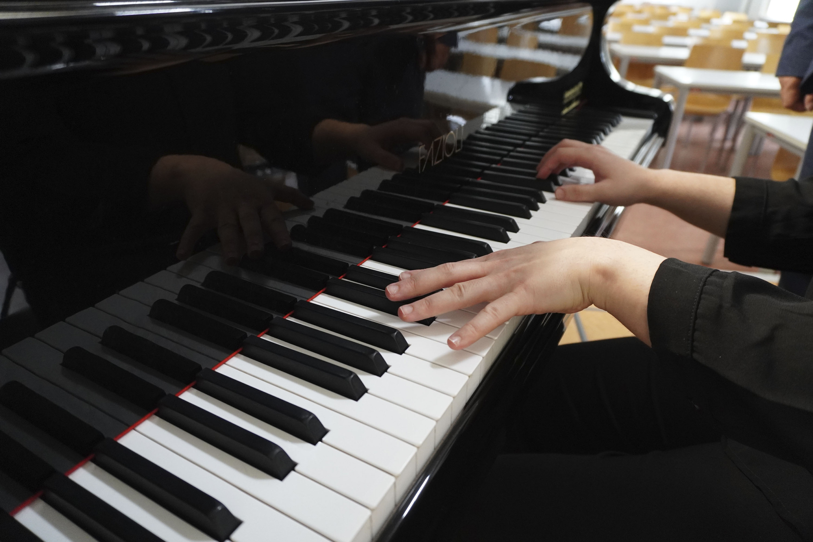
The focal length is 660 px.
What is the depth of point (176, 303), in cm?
39.5
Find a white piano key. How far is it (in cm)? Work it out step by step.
Location: (315, 460)
Opposite edges: (184, 391), (394, 504)
Size in the image = sqrt((394 - 184)^2 + (504 - 391)^2) = 238 px
True size ≈ 12.5 cm
Depth = focal length * true size / size in the image = 660 * 12.5 / 238 = 34.7 cm
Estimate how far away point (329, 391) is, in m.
0.393
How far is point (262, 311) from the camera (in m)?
0.433
